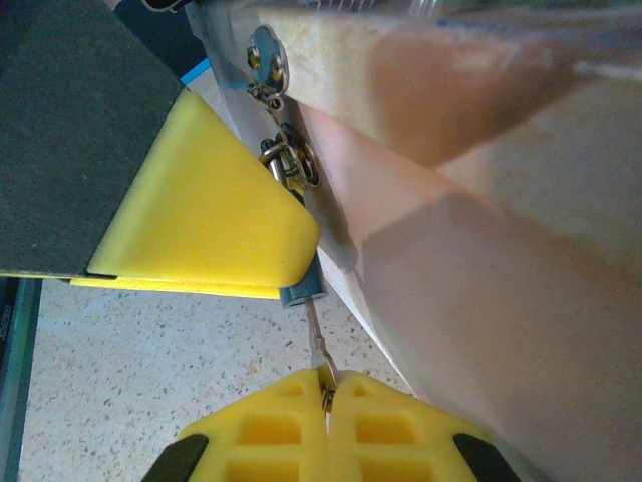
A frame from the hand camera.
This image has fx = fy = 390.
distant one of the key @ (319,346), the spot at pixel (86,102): key @ (319,346)
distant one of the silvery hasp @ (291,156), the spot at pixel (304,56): silvery hasp @ (291,156)
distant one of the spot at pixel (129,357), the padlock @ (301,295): spot at pixel (129,357)
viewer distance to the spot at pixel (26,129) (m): 0.06
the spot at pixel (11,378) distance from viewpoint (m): 0.31
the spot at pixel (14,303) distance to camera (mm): 373
